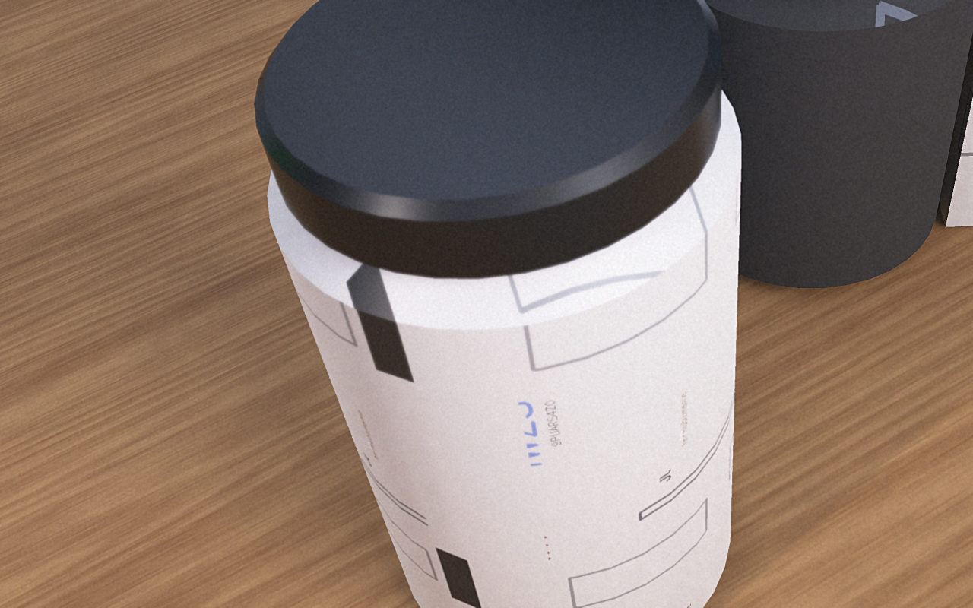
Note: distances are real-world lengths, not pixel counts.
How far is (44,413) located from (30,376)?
0.017 m

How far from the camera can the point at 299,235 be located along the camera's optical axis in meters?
0.174

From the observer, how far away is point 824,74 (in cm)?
25.4

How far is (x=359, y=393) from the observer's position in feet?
0.611

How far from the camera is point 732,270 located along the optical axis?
0.184 m

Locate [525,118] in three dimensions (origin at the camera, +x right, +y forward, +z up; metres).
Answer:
(0.005, 0.158, 0.026)

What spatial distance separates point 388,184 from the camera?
0.152 m

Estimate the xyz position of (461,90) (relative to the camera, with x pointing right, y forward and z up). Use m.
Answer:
(-0.004, 0.164, 0.031)

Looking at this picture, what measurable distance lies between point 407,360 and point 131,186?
0.814 feet

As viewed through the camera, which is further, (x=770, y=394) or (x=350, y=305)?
(x=770, y=394)

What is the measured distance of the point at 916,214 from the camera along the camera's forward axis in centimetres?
29.4

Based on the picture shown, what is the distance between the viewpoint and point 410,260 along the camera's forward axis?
0.156 meters

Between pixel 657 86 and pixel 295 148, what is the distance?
2.04 inches

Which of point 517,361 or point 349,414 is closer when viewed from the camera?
point 517,361

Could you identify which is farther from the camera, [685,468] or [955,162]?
[955,162]

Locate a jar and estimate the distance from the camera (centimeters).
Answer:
(521,284), 15.8 centimeters

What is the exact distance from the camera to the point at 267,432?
0.304m
